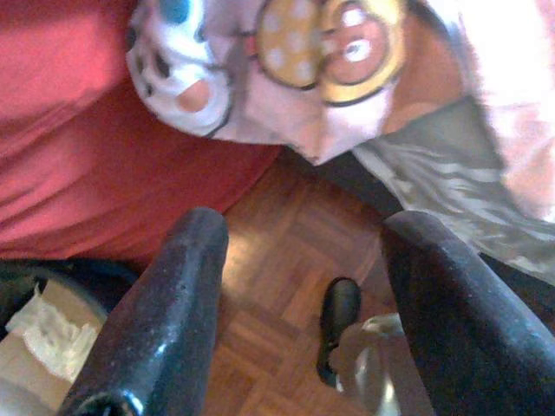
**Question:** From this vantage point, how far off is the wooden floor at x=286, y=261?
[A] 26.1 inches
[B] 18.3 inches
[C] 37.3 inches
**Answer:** [A] 26.1 inches

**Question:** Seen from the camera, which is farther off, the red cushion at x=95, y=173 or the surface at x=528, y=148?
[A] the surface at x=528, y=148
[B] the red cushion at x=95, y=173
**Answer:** [B] the red cushion at x=95, y=173

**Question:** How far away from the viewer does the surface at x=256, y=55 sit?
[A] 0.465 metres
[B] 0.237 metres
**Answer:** [B] 0.237 metres

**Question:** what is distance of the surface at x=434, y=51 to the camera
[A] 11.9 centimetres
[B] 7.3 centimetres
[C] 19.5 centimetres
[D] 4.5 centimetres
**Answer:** [C] 19.5 centimetres

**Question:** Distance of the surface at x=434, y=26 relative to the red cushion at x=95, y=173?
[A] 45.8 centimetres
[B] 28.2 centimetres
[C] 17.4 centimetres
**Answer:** [B] 28.2 centimetres

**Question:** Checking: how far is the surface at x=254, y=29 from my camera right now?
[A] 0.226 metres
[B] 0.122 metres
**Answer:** [A] 0.226 metres

